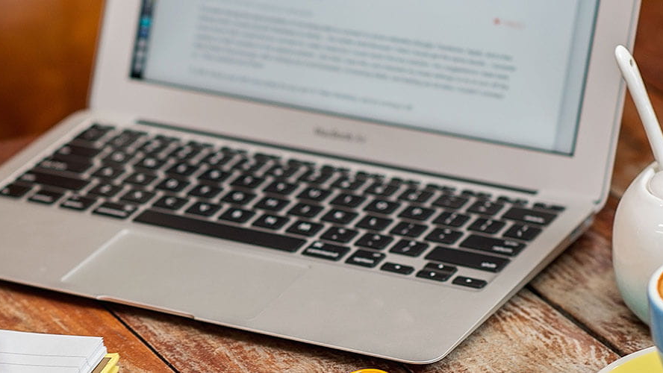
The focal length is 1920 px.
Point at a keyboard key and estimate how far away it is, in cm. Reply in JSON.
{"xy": [221, 231], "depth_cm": 96.8}
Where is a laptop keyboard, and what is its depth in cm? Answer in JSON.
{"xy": [289, 203], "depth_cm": 99.5}
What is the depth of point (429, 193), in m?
0.991
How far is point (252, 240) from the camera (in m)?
0.955
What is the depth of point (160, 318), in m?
0.906
